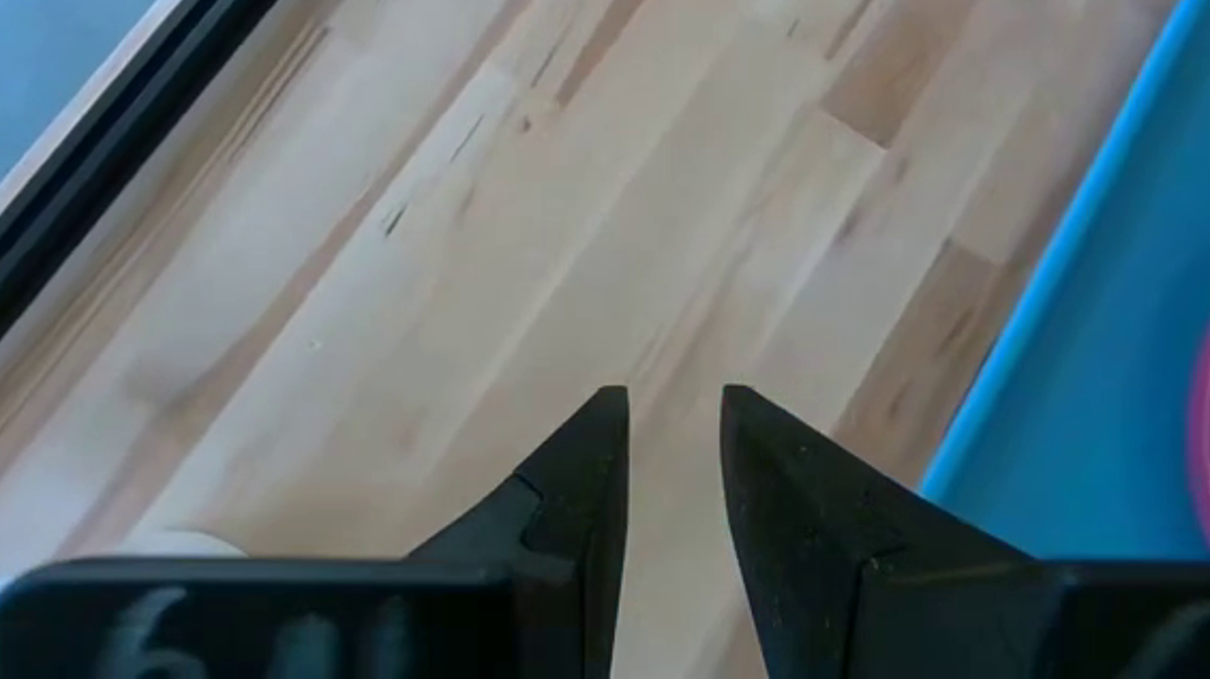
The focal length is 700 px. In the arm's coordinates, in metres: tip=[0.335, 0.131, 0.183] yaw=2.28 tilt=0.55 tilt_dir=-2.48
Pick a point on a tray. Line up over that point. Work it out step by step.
Tray: pixel (1059, 463)
Spot straight below the gripper: (632, 433)
Offset right in the image: about 0.188 m
Offset up in the image: about -0.013 m
Image right, in the arm's axes = (cos(yaw), sin(yaw)) = (cos(2.28), sin(2.28)) = (-0.651, 0.759)
Image up, in the arm's axes = (-sin(yaw), cos(yaw)) = (-0.759, -0.651)
Move = offset right * image right + offset up * image up = 0.188 * (-0.651, 0.759) + (-0.013) * (-0.759, -0.651) = (-0.113, 0.151) m
Target = tip + move = (0.335, 0.131) + (-0.113, 0.151) = (0.222, 0.282) m
Distance to move = sqrt((-0.113)^2 + 0.151^2) = 0.189 m
Lined up before the move (within 0.02 m)? 0.189 >= 0.02, so no
